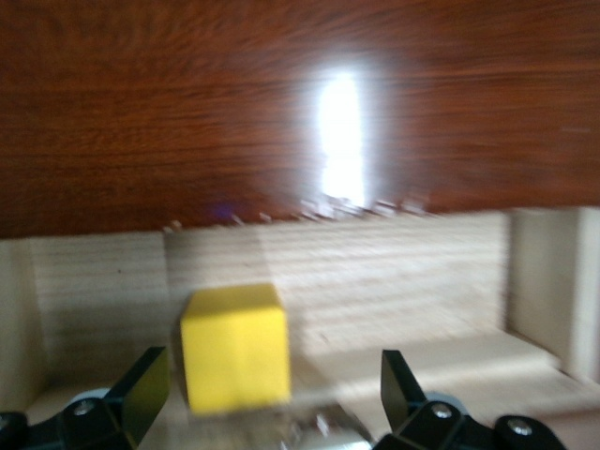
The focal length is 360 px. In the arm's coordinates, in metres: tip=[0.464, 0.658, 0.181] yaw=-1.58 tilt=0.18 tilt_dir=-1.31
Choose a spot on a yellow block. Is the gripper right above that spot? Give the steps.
Yellow block: at (234, 330)
Where the gripper would land: (274, 344)
Offset right in the picture: about -0.019 m
Offset up in the picture: about 0.009 m
Picture right, in the arm's axes = (cos(yaw), sin(yaw)) = (cos(-1.58), sin(-1.58)) = (-0.009, -1.000)
Picture up, in the arm's axes = (-sin(yaw), cos(yaw)) = (1.000, -0.009)
Move = offset right * picture right + offset up * picture up = -0.019 * (-0.009, -1.000) + 0.009 * (1.000, -0.009) = (0.009, 0.019) m
New position = tip + move = (0.464, 0.658) + (0.009, 0.019) = (0.473, 0.677) m
Distance to move = sqrt(0.009^2 + 0.019^2) = 0.021 m
Lined up (within 0.02 m)? 0.021 >= 0.02, so no
